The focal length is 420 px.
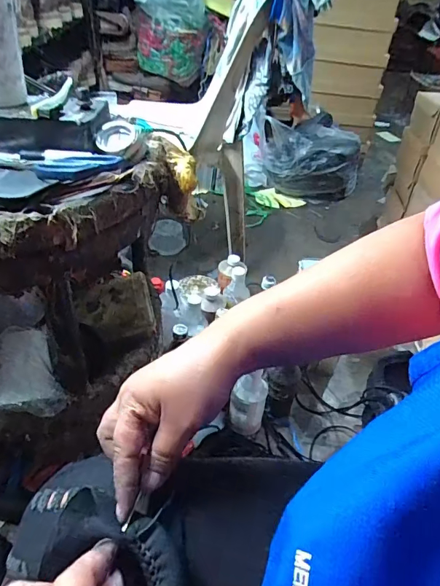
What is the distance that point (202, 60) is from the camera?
1.664 m

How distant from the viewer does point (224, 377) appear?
11.76 inches

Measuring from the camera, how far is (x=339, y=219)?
4.936 ft

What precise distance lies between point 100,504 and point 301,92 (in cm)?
87.3

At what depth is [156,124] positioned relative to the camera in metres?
1.144

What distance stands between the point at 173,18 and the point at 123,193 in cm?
141.5

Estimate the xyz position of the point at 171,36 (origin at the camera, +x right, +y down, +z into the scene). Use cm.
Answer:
(-18.1, -95.8, 153.7)

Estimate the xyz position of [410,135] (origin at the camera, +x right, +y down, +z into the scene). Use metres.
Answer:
(0.541, -0.446, 1.165)

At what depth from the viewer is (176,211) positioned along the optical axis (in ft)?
1.840

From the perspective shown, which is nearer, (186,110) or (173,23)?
(186,110)

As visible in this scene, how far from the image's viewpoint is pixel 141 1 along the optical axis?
1.507 meters

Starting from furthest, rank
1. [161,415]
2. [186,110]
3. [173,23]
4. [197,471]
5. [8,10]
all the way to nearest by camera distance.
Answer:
[173,23], [186,110], [8,10], [197,471], [161,415]

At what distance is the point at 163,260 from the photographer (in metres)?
1.267

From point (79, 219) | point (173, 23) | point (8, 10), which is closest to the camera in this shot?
point (79, 219)

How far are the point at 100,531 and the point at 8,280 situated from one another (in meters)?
0.237

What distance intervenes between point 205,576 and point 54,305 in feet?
0.932

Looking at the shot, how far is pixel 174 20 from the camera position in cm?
152.5

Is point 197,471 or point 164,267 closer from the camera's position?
point 197,471

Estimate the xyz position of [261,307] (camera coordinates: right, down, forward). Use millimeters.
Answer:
(33, 12, 329)

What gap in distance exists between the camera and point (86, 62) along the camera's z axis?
1.495 metres

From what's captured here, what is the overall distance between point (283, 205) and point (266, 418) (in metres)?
0.938

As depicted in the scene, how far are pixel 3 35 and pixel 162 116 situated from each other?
75.1 centimetres

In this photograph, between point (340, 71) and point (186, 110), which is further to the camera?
point (340, 71)
